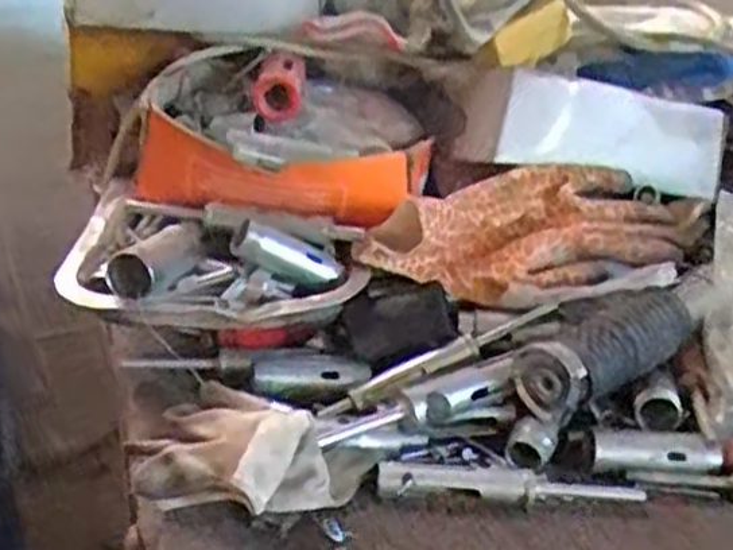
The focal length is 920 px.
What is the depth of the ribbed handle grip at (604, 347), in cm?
51.2
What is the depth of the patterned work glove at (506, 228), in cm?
57.0
